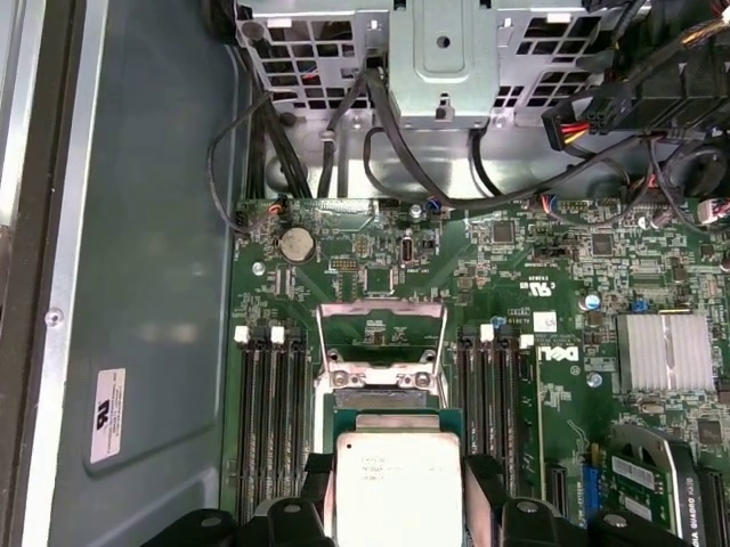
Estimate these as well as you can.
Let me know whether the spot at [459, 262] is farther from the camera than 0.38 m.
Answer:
no
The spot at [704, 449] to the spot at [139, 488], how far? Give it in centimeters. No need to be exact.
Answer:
28 cm
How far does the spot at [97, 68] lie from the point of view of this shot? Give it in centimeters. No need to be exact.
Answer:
13 cm
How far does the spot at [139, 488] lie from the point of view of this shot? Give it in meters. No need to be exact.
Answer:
0.18 m
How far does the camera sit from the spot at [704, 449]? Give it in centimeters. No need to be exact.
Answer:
25 cm
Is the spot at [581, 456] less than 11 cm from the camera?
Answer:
no
